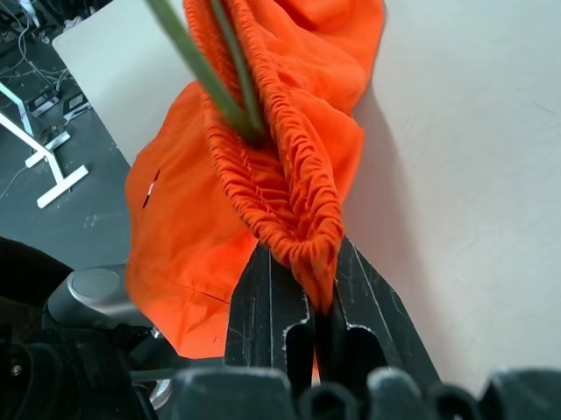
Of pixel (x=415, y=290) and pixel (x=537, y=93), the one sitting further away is pixel (x=537, y=93).
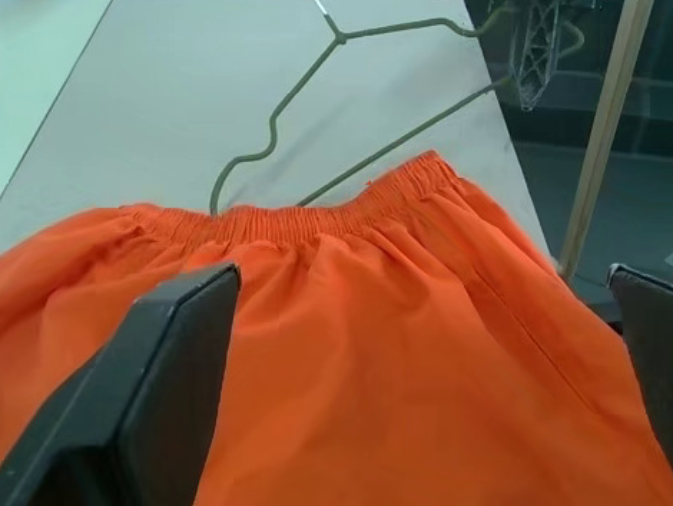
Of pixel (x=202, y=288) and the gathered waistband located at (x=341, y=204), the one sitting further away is the gathered waistband located at (x=341, y=204).
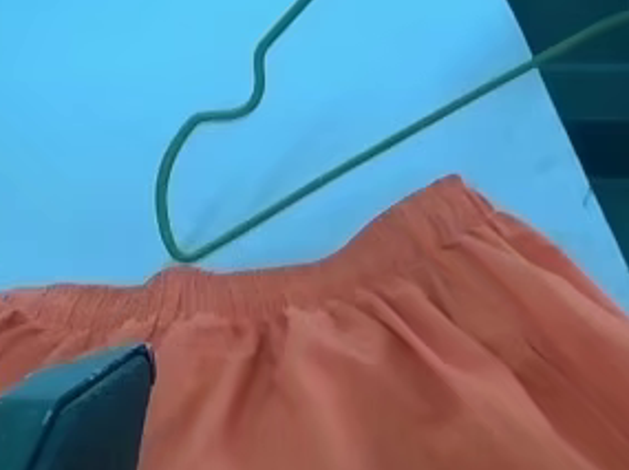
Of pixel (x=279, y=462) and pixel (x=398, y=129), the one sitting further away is pixel (x=398, y=129).
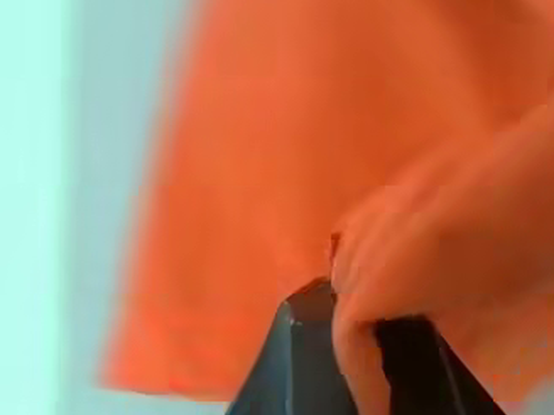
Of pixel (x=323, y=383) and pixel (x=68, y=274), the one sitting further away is pixel (x=68, y=274).
